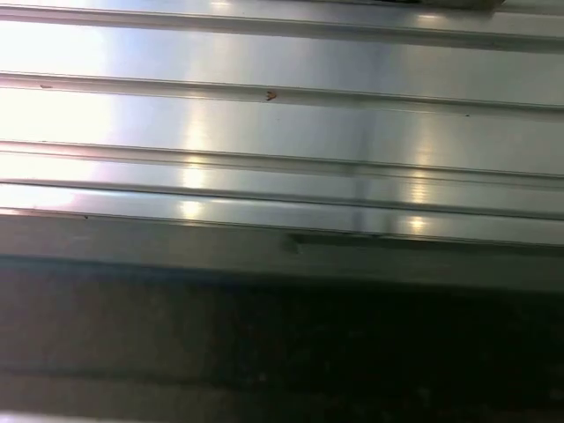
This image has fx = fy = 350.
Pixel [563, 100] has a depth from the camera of 0.198 m.
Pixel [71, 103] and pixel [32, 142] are 0.034 m apart.
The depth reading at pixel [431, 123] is 0.210 m.
